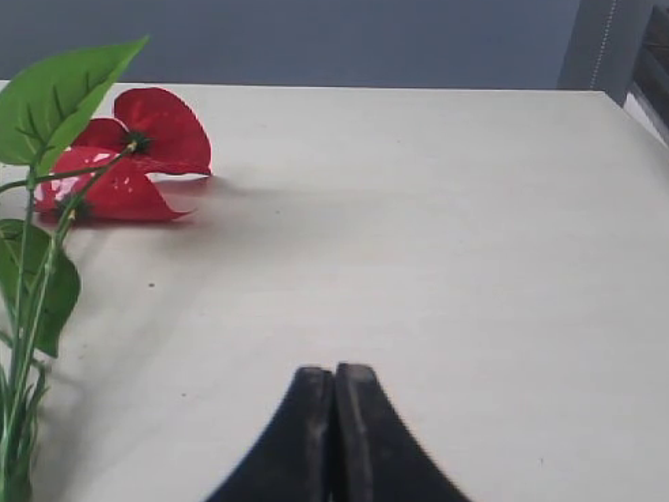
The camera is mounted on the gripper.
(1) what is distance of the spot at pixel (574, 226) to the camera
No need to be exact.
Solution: about 49 cm
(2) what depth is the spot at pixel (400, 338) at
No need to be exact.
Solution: about 39 cm
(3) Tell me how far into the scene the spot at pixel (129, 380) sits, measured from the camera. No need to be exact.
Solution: about 35 cm
